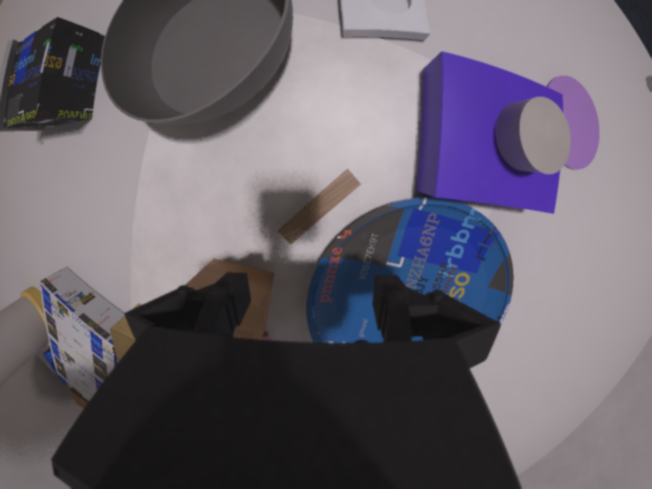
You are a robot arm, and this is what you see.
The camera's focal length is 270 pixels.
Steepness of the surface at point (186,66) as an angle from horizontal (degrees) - 0 deg
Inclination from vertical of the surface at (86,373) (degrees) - 90 deg
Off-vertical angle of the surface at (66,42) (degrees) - 0 deg
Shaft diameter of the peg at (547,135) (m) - 0.044 metres
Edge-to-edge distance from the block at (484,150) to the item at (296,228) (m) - 0.039 metres
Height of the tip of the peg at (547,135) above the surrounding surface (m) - 0.024 metres
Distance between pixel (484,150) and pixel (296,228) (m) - 0.129 metres
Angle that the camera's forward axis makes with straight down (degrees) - 18 deg
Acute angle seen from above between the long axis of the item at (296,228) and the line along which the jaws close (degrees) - 41 deg
